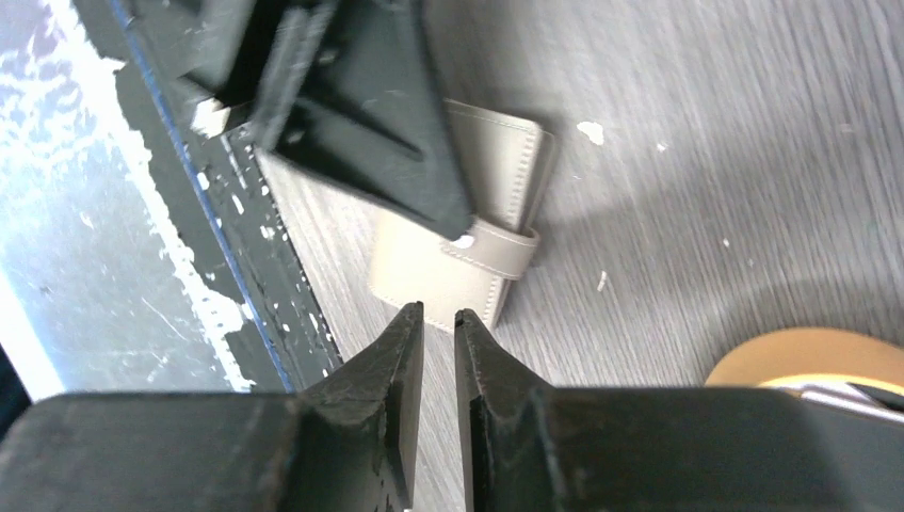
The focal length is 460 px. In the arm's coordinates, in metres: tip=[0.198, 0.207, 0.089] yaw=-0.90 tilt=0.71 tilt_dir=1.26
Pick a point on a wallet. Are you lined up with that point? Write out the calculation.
Wallet: pixel (456, 274)
Going straight down, the gripper lands at: (495, 269)
Error right in the picture ≈ -0.021 m
Error up in the picture ≈ -0.007 m
Picture right, in the arm's axes = (cos(yaw), sin(yaw)) = (cos(-0.90), sin(-0.90)) = (0.622, -0.783)
Picture up, in the arm's axes = (-sin(yaw), cos(yaw)) = (0.783, 0.622)
Move = error right · picture right + error up · picture up = -0.021 · (0.622, -0.783) + (-0.007) · (0.783, 0.622) = (-0.019, 0.012) m
Goal = tip + move = (0.198, 0.207) + (-0.019, 0.012) = (0.179, 0.219) m
Length of the move = √((-0.019)² + 0.012²) = 0.022 m
Lined up (within 0.02 m)? 0.022 ≥ 0.02, so no
